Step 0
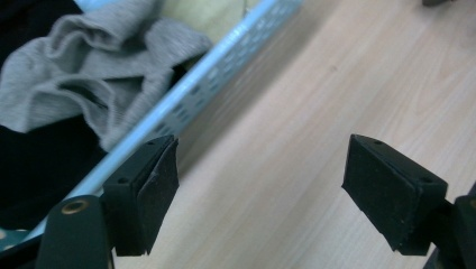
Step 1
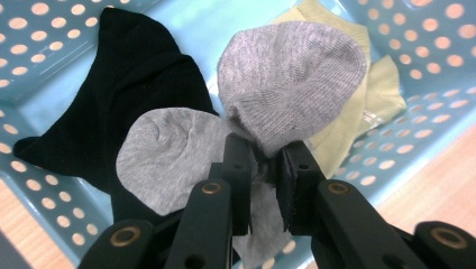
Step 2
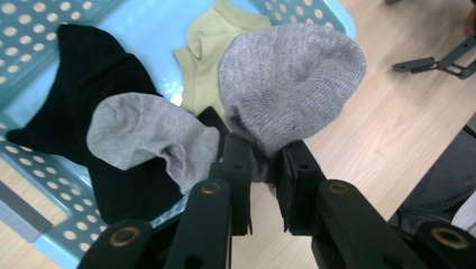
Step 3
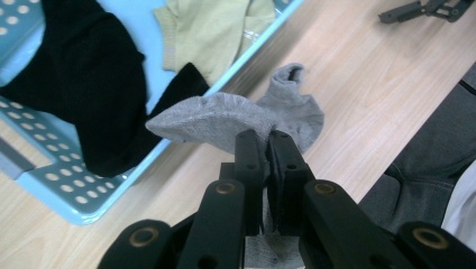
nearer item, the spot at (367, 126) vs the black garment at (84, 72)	The black garment at (84, 72).
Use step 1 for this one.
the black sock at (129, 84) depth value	176 millimeters.
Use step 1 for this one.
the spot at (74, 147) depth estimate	165 millimeters.
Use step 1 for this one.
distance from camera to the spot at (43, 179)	163 millimeters.
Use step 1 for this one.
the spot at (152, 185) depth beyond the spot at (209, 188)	95 millimeters.
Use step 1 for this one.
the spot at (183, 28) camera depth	200 millimeters.
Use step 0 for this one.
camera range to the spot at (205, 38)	156 millimeters.
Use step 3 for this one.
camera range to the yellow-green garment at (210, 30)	262 millimeters.
